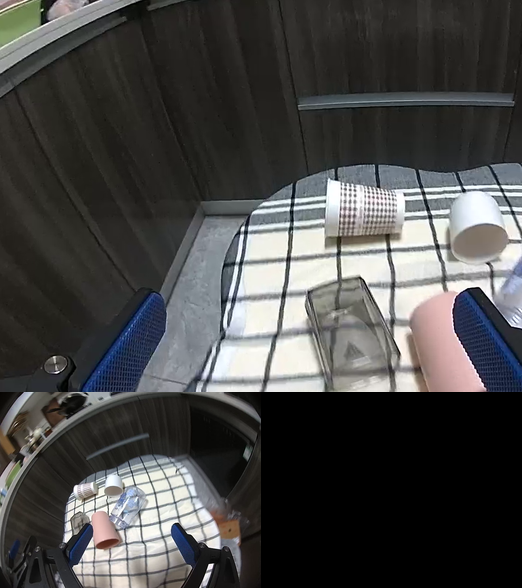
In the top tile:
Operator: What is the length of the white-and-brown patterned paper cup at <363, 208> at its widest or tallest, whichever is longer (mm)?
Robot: ~94 mm
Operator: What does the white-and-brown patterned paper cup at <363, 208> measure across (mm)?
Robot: ~60 mm
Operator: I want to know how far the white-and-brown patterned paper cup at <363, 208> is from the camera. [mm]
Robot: ~400 mm
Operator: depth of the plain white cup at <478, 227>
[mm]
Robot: ~342 mm
